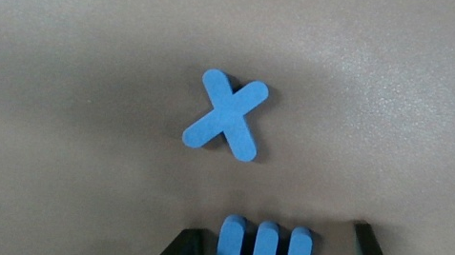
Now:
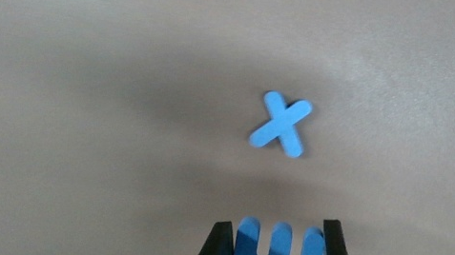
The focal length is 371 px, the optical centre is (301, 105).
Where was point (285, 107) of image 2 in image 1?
[233, 90]
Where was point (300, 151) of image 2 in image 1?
[255, 153]
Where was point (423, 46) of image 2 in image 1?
[421, 6]
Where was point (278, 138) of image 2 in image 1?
[222, 134]
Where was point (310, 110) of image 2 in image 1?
[267, 95]
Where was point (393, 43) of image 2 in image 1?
[381, 2]
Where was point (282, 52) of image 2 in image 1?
[228, 15]
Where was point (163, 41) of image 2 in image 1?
[58, 0]
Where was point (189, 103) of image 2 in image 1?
[97, 87]
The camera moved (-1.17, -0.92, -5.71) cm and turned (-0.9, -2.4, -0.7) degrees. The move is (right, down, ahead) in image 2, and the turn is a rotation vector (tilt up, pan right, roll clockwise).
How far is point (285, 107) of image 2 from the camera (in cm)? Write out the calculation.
In image 1: (233, 90)
Lens distortion: small
Corrected for the turn = (233, 90) rotated by (0.9, 2.4, 0.7) degrees = (249, 84)
Disparity in x = 249 - 285 = -36 px
Pixels from centre = 249 - 301 = -52 px
Depth = (focal length * move right - pixels from centre * move ahead) / disparity = (371 * (-1.17) - (-52) * (-5.71)) / (-36) = (-434.07 - 296.92) / (-36) = -730.99 / (-36) = 20.3 cm
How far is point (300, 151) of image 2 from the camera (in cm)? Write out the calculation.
In image 1: (255, 153)
Lens distortion: small
Corrected for the turn = (255, 153) rotated by (0.9, 2.4, 0.7) degrees = (270, 146)
Disparity in x = 270 - 300 = -30 px
Pixels from centre = 270 - 301 = -31 px
Depth = (focal length * move right - pixels from centre * move ahead) / disparity = (371 * (-1.17) - (-31) * (-5.71)) / (-30) = (-434.07 - 177.01) / (-30) = -611.08 / (-30) = 20.4 cm
